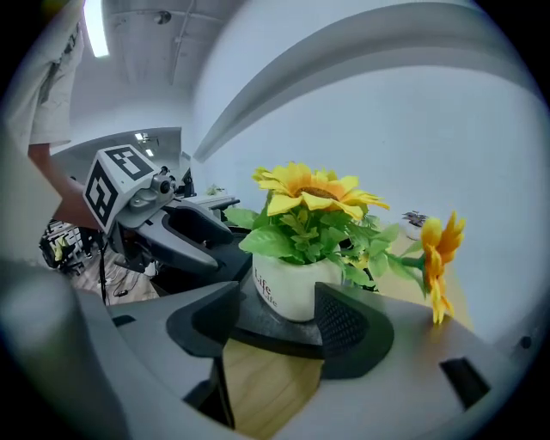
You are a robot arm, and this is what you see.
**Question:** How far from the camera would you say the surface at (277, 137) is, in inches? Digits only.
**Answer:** 27.6

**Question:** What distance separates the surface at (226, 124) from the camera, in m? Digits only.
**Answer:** 1.061

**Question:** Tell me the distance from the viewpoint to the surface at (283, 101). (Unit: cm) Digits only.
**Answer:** 58.9

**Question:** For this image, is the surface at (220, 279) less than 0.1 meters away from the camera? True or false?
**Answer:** False.

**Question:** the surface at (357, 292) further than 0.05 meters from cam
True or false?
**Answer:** True.

